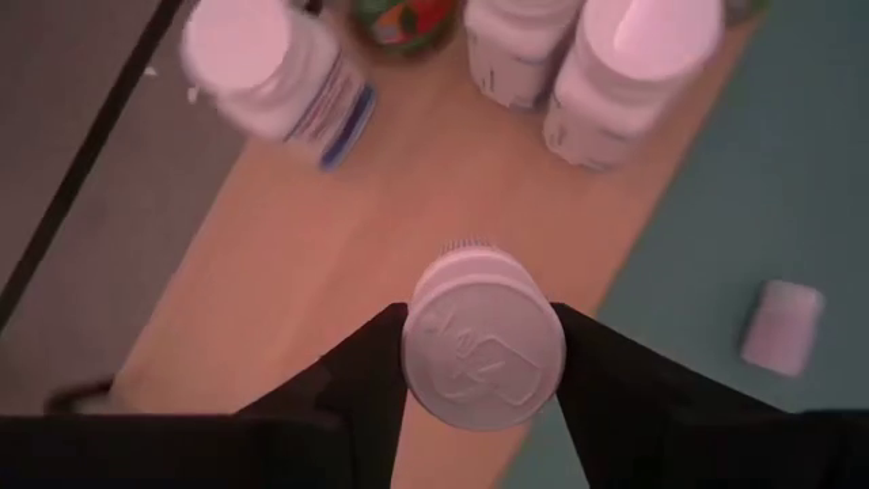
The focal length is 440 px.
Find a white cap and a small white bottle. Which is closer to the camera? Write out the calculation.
White cap: pixel (484, 348), depth: about 8.8 cm
Small white bottle: pixel (520, 29), depth: about 15.3 cm
Depths: 8.8 < 15.3
Answer: white cap
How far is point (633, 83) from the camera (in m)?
0.133
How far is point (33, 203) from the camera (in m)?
1.406
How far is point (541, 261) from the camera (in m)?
0.203
